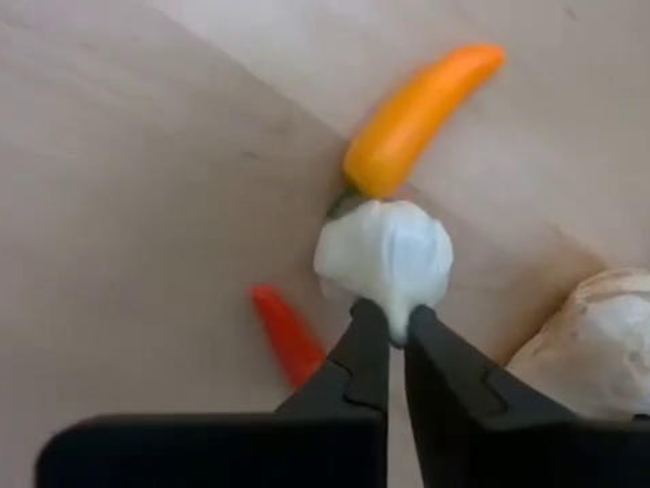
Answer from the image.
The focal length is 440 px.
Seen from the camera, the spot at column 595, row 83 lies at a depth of 128 millimeters.
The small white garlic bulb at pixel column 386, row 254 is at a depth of 106 millimeters.
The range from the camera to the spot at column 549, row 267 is 143 millimeters.
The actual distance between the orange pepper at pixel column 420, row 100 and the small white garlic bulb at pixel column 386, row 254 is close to 40 millimeters.
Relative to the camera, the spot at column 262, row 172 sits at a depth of 120 millimeters.
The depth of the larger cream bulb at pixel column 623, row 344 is 116 millimeters.
